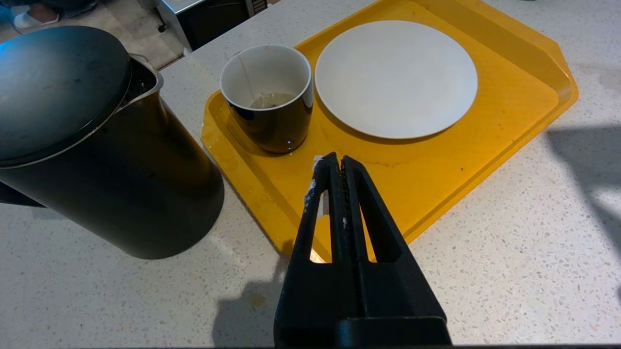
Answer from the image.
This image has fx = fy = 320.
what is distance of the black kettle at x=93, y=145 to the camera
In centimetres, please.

19.2 cm

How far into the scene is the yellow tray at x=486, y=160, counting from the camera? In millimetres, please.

358 mm

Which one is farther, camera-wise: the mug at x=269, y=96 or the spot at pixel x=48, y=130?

The mug at x=269, y=96

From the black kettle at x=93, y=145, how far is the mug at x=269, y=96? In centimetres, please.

20.3 cm

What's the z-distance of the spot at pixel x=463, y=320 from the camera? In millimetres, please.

283 mm

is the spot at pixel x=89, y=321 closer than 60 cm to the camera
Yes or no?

Yes

